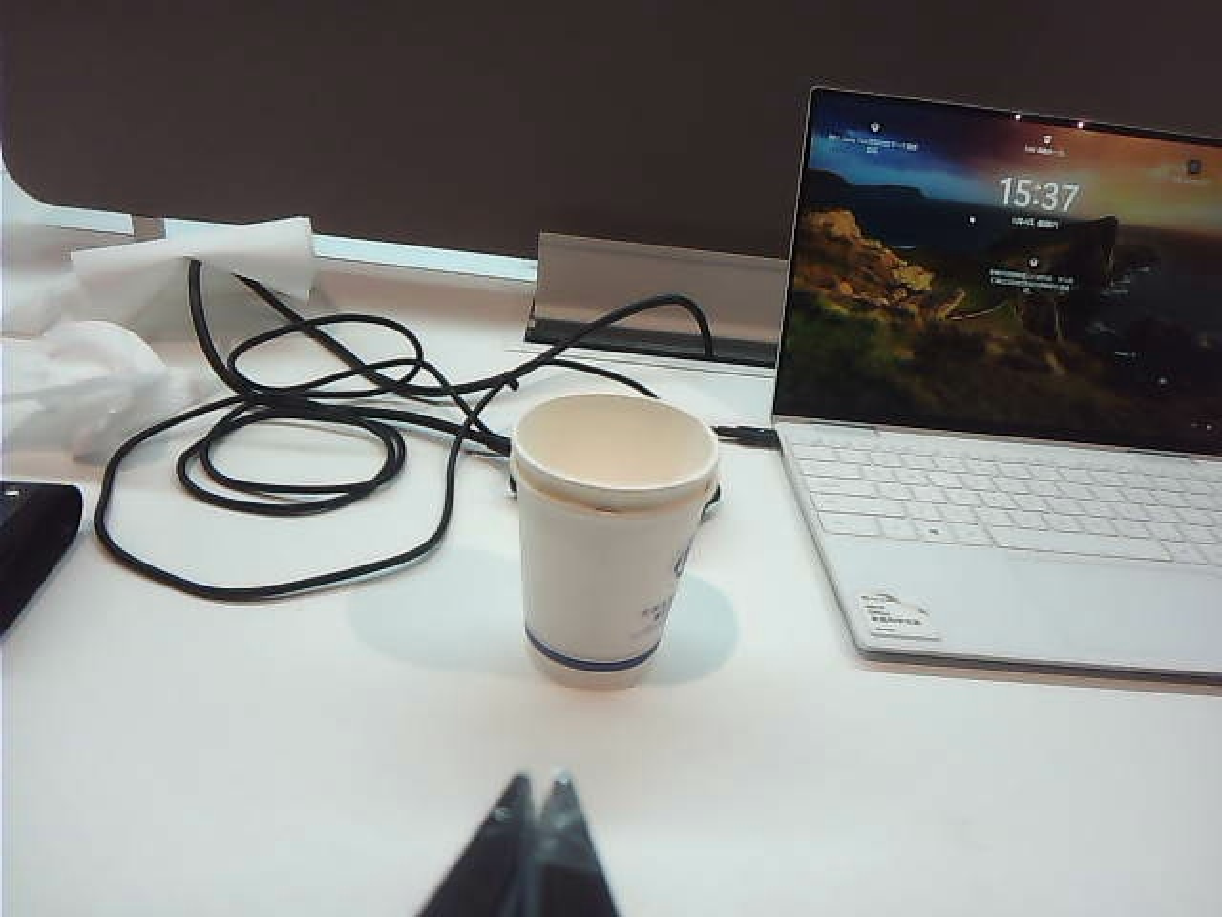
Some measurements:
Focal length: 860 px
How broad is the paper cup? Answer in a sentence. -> My estimate is 2.4 in.
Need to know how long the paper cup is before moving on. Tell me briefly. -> 4.3 in or so.
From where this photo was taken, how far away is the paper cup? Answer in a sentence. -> I'd estimate 11.2 in.
